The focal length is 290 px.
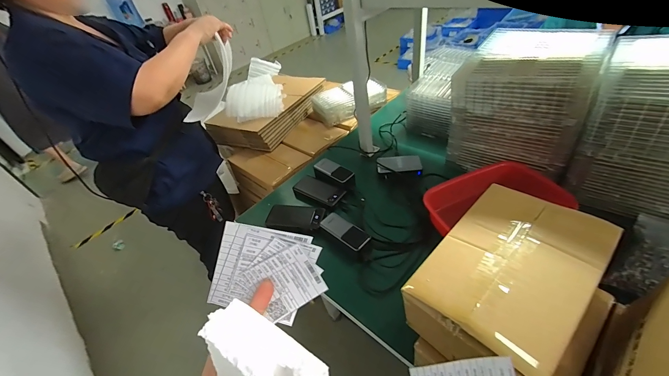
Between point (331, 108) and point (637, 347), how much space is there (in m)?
1.06

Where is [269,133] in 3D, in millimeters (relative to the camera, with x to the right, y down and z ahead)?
(-252, -211, 1127)

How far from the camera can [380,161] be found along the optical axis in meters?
0.92

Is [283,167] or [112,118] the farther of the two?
[283,167]

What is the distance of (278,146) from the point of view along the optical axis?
1174 millimetres

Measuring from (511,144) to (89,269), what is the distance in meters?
2.51

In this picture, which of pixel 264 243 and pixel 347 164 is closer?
pixel 264 243

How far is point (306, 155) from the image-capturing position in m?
1.19

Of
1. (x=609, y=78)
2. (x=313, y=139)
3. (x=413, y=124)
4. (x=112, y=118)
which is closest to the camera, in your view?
(x=609, y=78)

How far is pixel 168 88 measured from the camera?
699 millimetres

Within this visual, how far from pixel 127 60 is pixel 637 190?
122.2 centimetres

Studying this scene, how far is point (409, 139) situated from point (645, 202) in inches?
24.60

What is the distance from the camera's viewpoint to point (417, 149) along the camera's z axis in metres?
1.01

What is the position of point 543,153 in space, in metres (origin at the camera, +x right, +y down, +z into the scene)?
(0.516, -0.085, 0.718)

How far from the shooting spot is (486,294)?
0.35 m

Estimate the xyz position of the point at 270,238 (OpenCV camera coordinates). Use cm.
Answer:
(-5.8, 4.5, 26.2)

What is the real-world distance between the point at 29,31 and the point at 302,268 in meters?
0.86

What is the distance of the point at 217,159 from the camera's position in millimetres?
1056

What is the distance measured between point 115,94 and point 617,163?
47.01 inches

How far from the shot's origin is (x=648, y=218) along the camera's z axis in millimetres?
642

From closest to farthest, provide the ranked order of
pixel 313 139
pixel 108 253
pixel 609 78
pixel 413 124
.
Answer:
pixel 609 78 → pixel 413 124 → pixel 313 139 → pixel 108 253

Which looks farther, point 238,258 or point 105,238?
point 105,238

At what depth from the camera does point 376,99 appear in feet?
4.12
